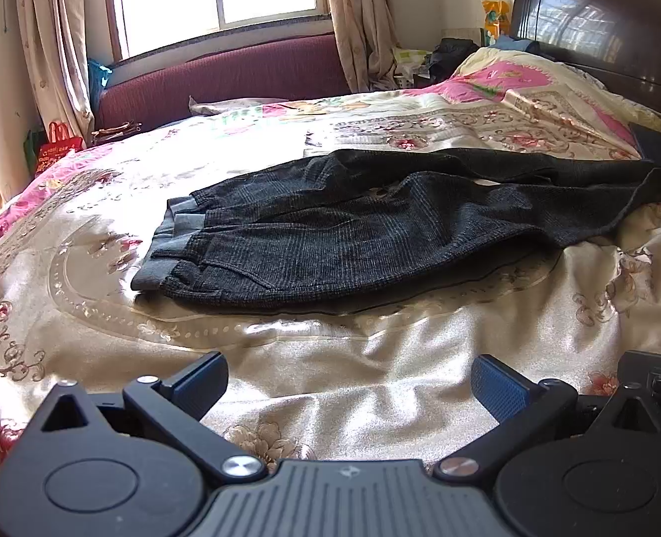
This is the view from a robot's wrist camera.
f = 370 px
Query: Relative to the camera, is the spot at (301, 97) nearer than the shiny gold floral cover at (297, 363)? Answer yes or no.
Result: no
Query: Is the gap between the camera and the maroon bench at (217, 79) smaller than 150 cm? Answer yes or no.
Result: no
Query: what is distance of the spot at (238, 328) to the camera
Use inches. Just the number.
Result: 11.4
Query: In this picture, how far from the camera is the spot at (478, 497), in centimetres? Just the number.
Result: 4.9
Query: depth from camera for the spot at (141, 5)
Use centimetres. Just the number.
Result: 176.9
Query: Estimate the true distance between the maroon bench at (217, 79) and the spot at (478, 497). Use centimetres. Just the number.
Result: 232.9
